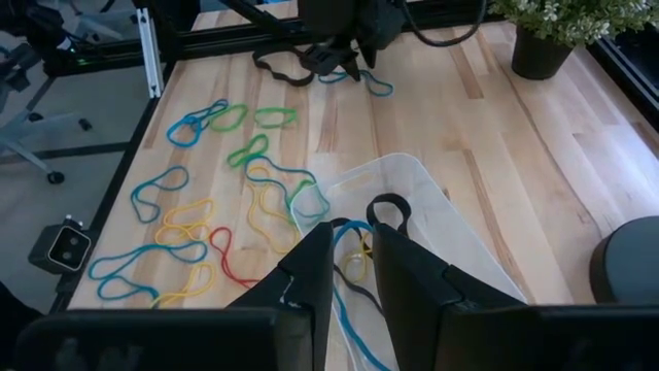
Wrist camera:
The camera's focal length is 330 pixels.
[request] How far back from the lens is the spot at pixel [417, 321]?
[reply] 7.3 centimeters
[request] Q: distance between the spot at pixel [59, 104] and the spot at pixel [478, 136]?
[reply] 254.6 centimeters
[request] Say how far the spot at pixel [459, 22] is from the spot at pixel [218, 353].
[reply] 70.3 centimeters
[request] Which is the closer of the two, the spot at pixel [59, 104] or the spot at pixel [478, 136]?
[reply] the spot at pixel [478, 136]
